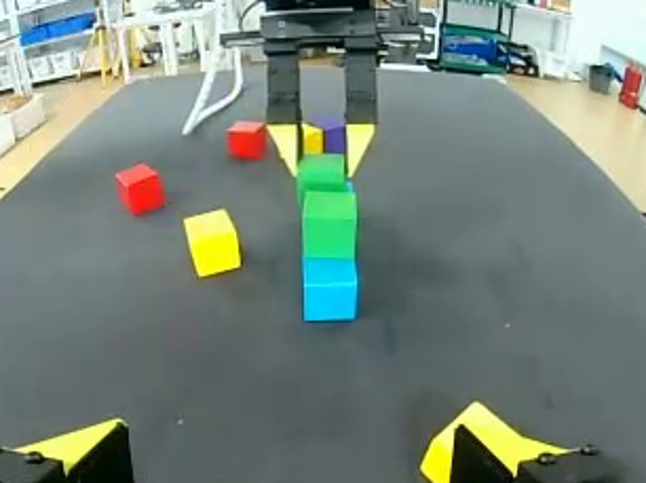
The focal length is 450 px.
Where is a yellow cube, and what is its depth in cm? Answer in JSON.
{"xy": [212, 235], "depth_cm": 28.2}
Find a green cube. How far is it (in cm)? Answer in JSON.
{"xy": [328, 211], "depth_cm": 24.7}
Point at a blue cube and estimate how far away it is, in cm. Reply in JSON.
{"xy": [328, 277], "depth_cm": 25.0}
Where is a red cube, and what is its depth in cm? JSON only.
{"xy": [140, 186], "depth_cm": 35.1}
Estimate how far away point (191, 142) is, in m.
0.48
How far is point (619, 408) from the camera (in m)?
0.20
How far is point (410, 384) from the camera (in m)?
0.23
